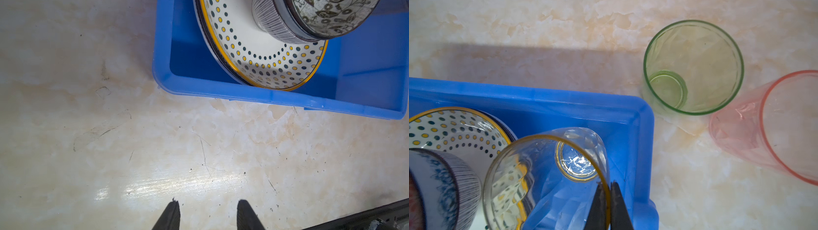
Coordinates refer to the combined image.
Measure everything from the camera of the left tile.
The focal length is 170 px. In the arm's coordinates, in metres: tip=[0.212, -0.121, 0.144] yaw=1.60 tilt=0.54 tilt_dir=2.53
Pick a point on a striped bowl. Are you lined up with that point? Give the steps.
Striped bowl: at (269, 23)
Where the gripper would land: (169, 155)
Error right in the picture: about 0.093 m
Error up in the picture: about 0.140 m
Picture right, in the arm's axes = (cos(yaw), sin(yaw)) = (cos(1.60), sin(1.60)) = (-0.029, 1.000)
Picture up, in the arm's axes = (-sin(yaw), cos(yaw)) = (-1.000, -0.029)
Move = error right * picture right + error up * picture up = 0.093 * (-0.029, 1.000) + 0.140 * (-1.000, -0.029) = (-0.143, 0.089) m
New position = tip + move = (0.212, -0.121) + (-0.143, 0.089) = (0.069, -0.032) m
Length of the move = sqrt((-0.143)^2 + 0.089^2) = 0.168 m
Lined up (within 0.02 m)? 0.168 >= 0.02, so no
